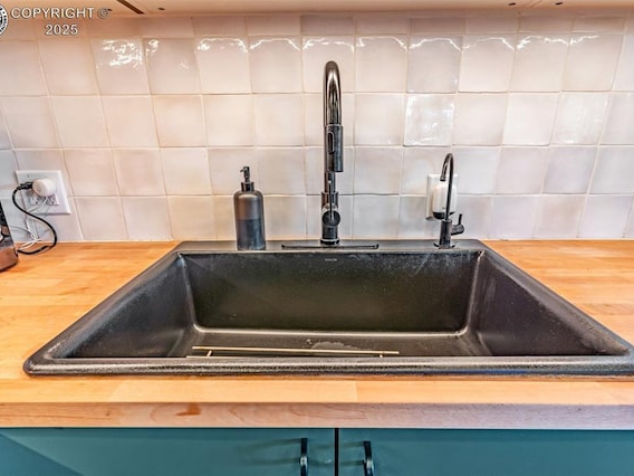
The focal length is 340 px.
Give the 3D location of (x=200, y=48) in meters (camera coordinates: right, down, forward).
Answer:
(-0.27, -0.44, 0.79)

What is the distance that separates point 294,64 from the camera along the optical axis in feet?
2.61

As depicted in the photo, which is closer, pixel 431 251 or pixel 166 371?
pixel 166 371

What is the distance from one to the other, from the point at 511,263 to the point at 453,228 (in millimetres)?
152

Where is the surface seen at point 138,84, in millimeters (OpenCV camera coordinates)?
(-427, -369, 821)

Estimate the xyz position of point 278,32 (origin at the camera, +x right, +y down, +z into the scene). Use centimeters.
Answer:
(-9, -47, 78)

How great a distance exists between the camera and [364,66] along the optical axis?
0.79 meters

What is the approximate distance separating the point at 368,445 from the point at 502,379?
0.18 m

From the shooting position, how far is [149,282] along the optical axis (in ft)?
2.23

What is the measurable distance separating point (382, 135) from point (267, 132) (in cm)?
29

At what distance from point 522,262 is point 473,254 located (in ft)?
0.33

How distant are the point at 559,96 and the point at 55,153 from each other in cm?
125

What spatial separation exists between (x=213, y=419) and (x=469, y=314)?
0.61 meters

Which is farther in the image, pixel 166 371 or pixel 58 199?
pixel 58 199

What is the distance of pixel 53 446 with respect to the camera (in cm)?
42

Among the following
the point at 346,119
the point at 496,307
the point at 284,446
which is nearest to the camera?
the point at 284,446

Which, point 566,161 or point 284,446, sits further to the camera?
point 566,161

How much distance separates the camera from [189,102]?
829mm

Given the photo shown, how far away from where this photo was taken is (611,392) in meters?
0.37

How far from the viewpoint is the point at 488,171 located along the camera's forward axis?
85cm

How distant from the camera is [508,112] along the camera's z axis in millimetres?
803

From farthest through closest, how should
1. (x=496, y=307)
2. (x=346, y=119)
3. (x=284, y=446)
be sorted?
(x=346, y=119) > (x=496, y=307) > (x=284, y=446)

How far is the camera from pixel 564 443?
39 cm
